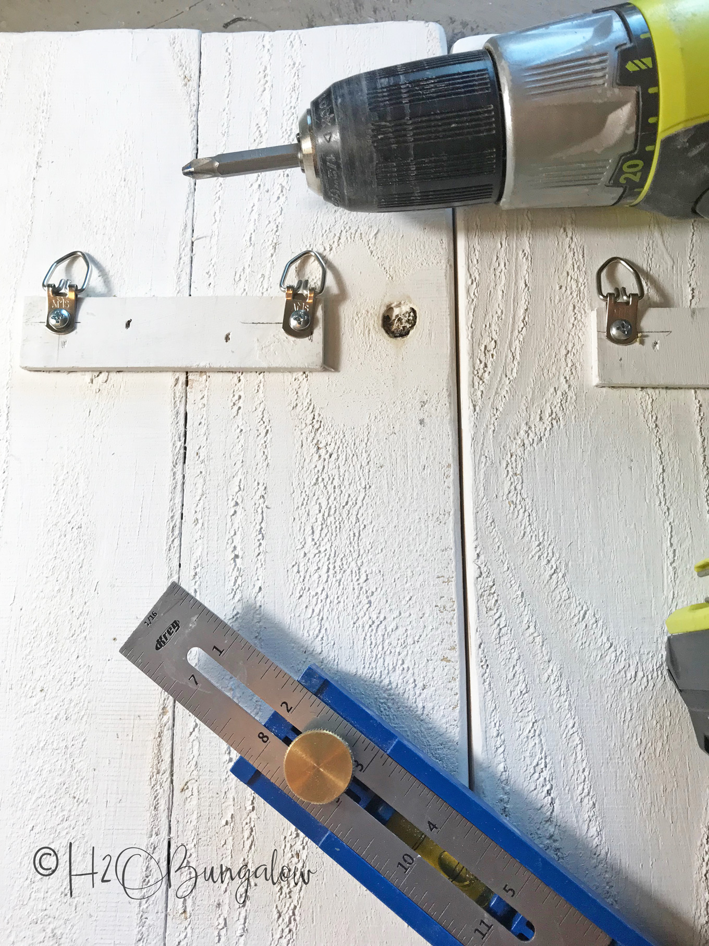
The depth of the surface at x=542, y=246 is 10.3 inches.
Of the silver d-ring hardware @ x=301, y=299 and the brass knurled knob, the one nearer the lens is the brass knurled knob.
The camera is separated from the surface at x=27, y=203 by 10.6 inches.
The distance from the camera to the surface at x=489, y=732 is 9.1 inches.
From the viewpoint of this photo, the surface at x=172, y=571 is 9.7 inches away.
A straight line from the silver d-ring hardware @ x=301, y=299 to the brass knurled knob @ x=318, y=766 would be 5.5 inches long.
